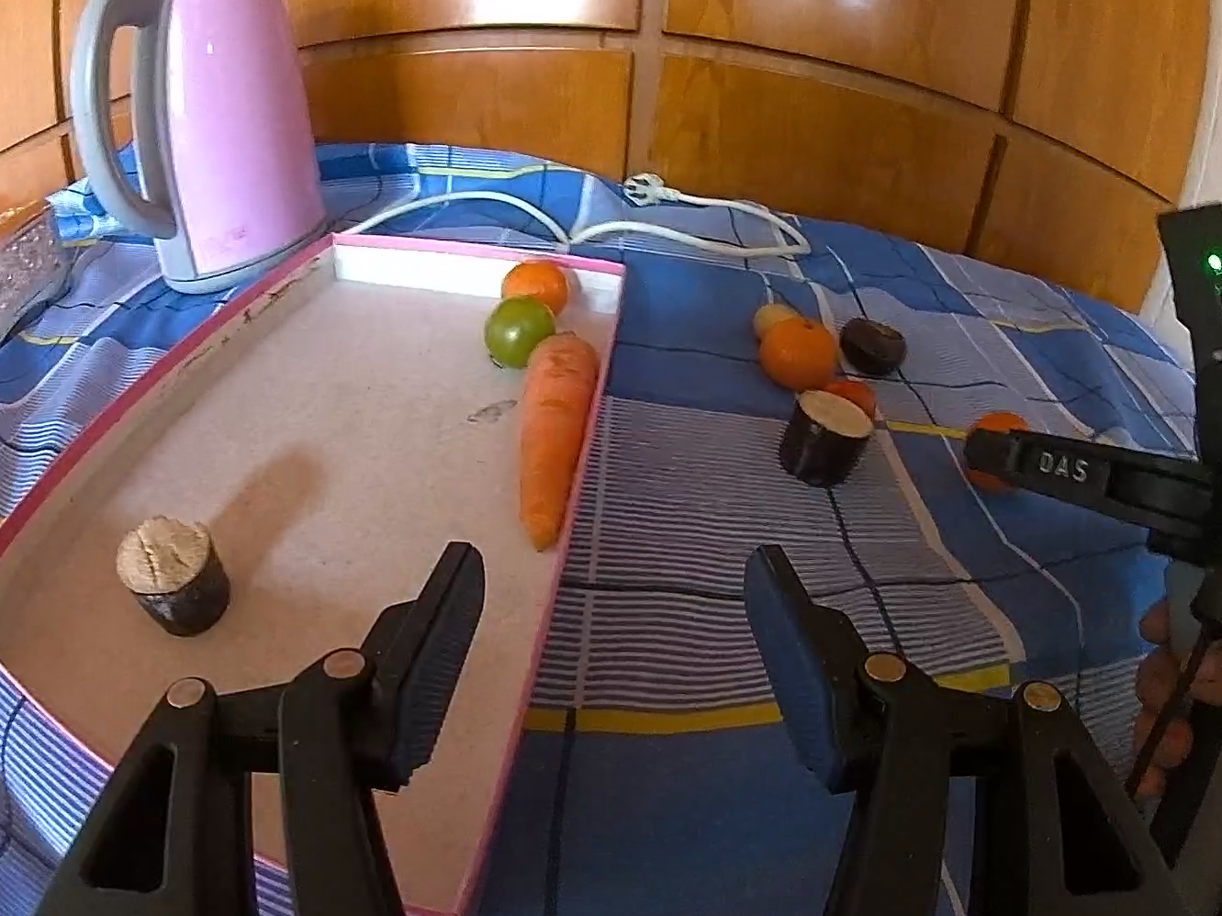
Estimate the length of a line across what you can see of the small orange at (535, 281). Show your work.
True size ≈ 3.4 cm
Edge pixels: (507, 272), (568, 293)
Size in pixels = √((568 − 507)² + (293 − 272)²) = 65 px
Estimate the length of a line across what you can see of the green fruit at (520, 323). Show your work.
True size ≈ 3.4 cm
Edge pixels: (491, 358), (540, 301)
Size in pixels = √((540 − 491)² + (358 − 301)²) = 75 px
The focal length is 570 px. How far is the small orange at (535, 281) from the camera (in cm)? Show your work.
Distance from the camera = focal length × true size / size in pixels = 570 × 3.4 / 65 = 29.8 cm
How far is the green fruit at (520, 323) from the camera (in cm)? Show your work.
Distance from the camera = focal length × true size / size in pixels = 570 × 3.4 / 75 = 25.8 cm
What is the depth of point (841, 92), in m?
0.445
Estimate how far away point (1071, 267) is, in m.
0.524
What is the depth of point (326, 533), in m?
0.169
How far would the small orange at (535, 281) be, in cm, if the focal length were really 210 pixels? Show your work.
Distance from the camera = focal length × true size / size in pixels = 210 × 3.4 / 65 = 11.0 cm
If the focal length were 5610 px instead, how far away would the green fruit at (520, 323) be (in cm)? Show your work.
Distance from the camera = focal length × true size / size in pixels = 5610 × 3.4 / 75 = 254.3 cm
